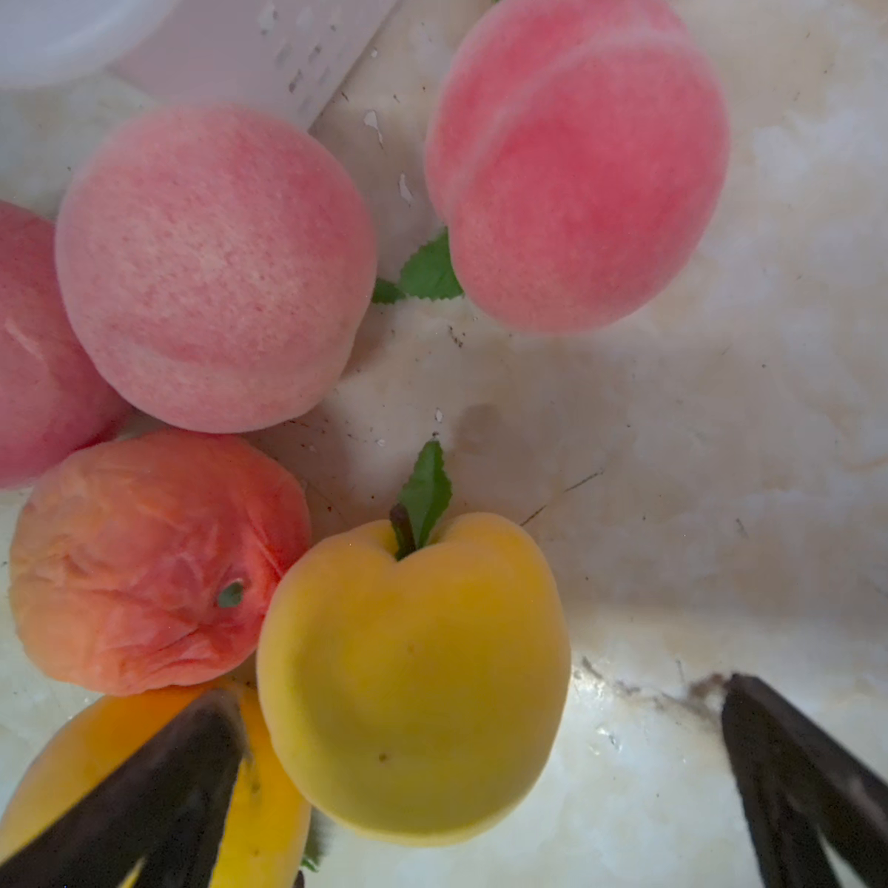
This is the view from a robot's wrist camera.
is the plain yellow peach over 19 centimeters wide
no
